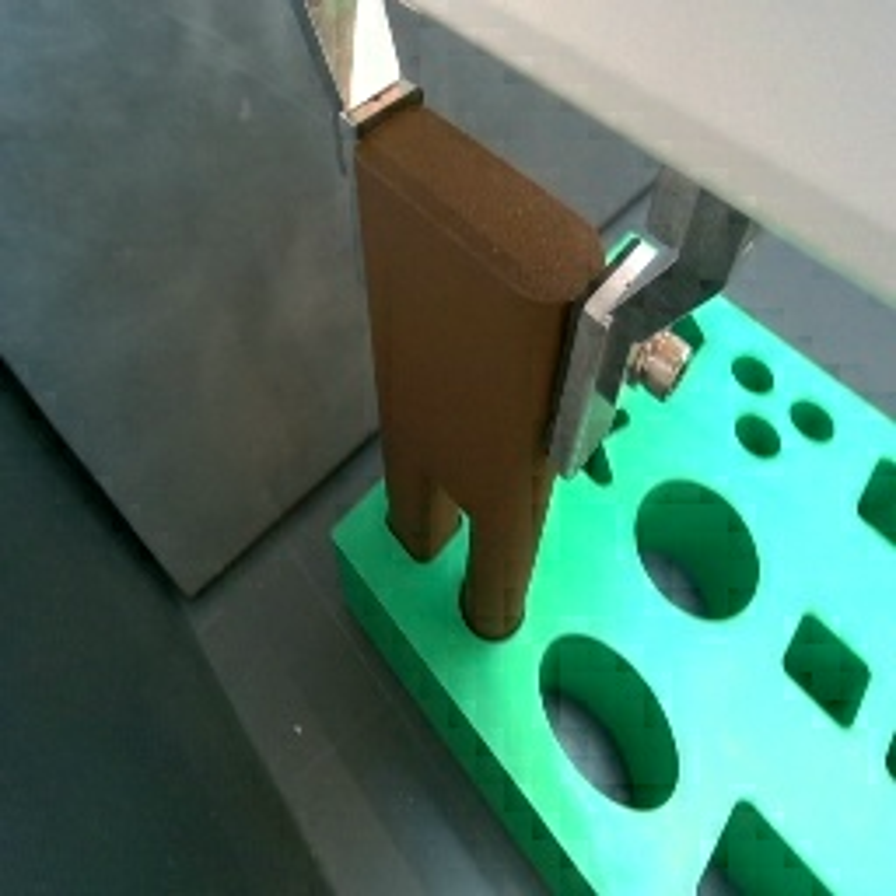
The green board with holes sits 20 centimetres from the camera.
